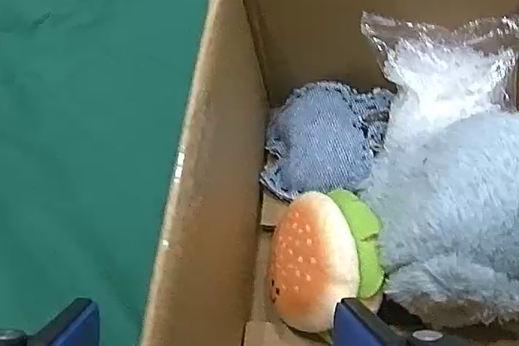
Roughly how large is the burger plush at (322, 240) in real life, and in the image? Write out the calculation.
Physical size ~ 4.8 cm
Endpoints: (318, 192), (331, 327)
Apparent size = sqrt((331 - 318)**2 + (327 - 192)**2) = 136 px
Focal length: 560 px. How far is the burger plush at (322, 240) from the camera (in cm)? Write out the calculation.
Distance from the camera = focal length * physical size / apparent size = 560 * 4.8 / 136 = 19.8 cm
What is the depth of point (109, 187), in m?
0.294
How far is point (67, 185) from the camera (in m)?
0.303
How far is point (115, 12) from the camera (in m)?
0.381
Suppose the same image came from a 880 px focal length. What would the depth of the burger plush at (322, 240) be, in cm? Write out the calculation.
Distance from the camera = focal length * physical size / apparent size = 880 * 4.8 / 136 = 31.1 cm
